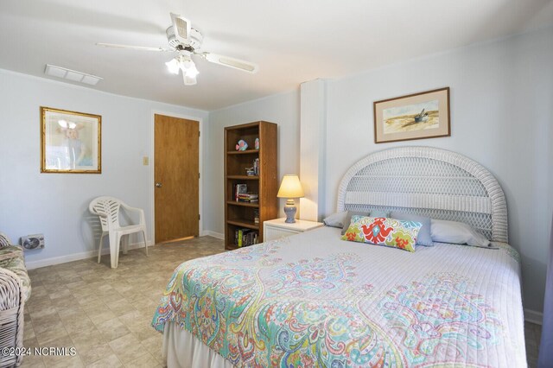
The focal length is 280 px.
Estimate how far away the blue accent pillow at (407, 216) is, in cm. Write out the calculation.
Endpoints: (389, 216), (431, 226)
Actual size ≈ 35.3 cm
Size in pixels = √((431 - 389)² + (226 - 216)²) = 43 px
Depth = focal length × actual size / size in pixels = 280 × 35.3 / 43 = 229.9 cm
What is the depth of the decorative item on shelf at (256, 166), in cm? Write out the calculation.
Endpoints: (256, 158), (256, 175)
Actual size ≈ 25.6 cm
Size in pixels = 175 - 158 = 17 px
Depth = focal length × actual size / size in pixels = 280 × 25.6 / 17 = 421.6 cm
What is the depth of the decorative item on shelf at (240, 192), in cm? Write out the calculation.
Endpoints: (238, 183), (238, 201)
Actual size ≈ 27.4 cm
Size in pixels = 201 - 183 = 18 px
Depth = focal length × actual size / size in pixels = 280 × 27.4 / 18 = 426.2 cm
